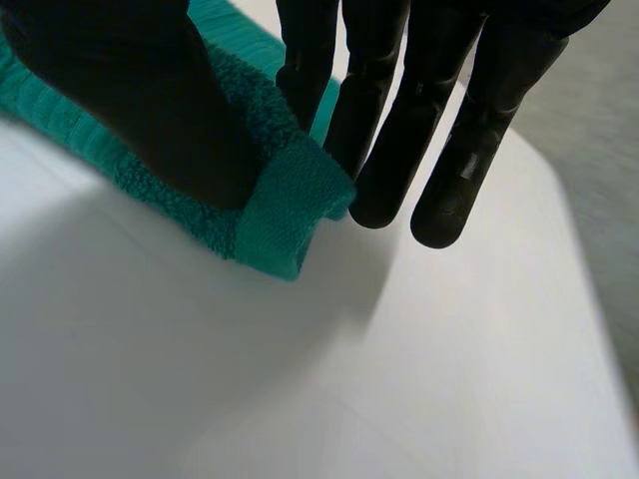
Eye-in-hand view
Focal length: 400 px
Depth of point (563, 128) from the viewer?
=> 0.54 metres
Depth of point (613, 173) from the viewer?
=> 0.54 metres
Depth of point (601, 47) from the viewer?
=> 0.48 metres
Depth of point (600, 199) from the viewer?
=> 0.57 metres
Depth of point (569, 156) from the viewer?
=> 0.56 metres
